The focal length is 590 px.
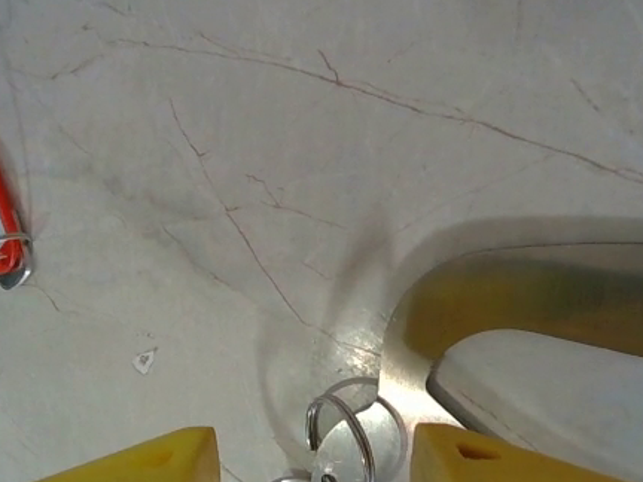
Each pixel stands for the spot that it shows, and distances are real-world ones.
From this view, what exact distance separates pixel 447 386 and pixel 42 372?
5.31 inches

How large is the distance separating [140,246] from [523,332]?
0.315 ft

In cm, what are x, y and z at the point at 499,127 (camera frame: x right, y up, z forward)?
(3.0, 1.9, 10.1)

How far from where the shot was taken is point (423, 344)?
0.11m

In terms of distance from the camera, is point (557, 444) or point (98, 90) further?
point (98, 90)

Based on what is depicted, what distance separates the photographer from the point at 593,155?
0.309 ft

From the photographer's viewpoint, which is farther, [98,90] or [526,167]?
[98,90]

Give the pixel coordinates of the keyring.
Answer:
[366,457]

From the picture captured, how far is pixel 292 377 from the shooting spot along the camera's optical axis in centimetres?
13.2

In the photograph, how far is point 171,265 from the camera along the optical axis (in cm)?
14.6

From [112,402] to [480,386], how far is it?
0.358 ft

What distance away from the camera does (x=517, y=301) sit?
104 millimetres

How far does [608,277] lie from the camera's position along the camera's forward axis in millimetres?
96

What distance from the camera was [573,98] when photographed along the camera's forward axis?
0.309 ft

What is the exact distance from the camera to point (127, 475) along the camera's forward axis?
74 millimetres

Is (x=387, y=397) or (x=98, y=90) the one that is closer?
(x=387, y=397)

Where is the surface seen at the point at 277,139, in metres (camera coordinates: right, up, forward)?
(-0.009, 0.022, 0.124)

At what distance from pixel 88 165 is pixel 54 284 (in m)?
0.04
